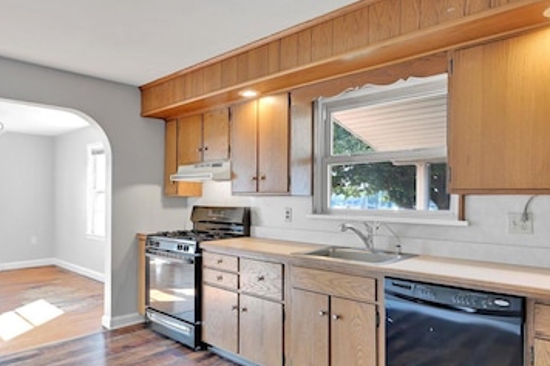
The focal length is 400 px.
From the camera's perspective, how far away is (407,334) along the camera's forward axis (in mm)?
2196

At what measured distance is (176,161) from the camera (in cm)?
418

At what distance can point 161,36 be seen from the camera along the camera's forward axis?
283cm

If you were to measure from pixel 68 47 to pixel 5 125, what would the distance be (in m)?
4.01

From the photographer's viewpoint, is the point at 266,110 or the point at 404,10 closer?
the point at 404,10

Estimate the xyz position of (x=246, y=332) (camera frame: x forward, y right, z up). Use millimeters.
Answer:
(2951, -232, -1135)

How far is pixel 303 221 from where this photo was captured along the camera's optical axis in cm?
343

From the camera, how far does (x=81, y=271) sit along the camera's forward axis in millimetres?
6231

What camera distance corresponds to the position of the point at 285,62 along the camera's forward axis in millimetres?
2855

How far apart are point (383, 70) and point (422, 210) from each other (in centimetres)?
98

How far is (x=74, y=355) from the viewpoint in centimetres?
306

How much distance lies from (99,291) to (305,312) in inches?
148

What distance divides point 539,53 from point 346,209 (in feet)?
5.14

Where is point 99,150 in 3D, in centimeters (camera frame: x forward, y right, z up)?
(606, -280, 51)

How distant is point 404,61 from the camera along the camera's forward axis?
262 centimetres

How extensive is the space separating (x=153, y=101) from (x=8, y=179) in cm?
427

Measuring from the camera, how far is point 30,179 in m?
6.71

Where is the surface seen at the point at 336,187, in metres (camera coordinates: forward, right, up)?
(3.34, 0.47, -0.05)

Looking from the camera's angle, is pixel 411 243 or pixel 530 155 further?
pixel 411 243

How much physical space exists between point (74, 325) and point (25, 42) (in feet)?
8.78

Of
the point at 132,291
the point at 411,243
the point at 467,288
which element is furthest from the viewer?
the point at 132,291

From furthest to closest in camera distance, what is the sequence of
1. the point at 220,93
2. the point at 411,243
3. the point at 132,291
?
the point at 132,291 > the point at 220,93 > the point at 411,243

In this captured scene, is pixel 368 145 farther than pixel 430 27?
Yes
